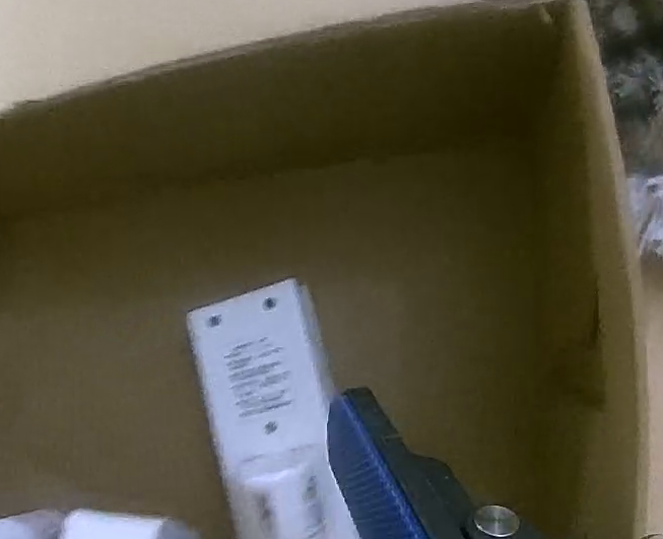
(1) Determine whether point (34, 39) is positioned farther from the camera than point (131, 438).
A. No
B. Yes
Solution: A. No
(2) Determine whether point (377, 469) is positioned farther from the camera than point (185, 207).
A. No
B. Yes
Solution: A. No
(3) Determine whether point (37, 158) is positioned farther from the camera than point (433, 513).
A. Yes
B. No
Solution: A. Yes
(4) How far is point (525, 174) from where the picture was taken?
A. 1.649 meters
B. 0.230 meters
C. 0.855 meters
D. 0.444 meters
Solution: B. 0.230 meters
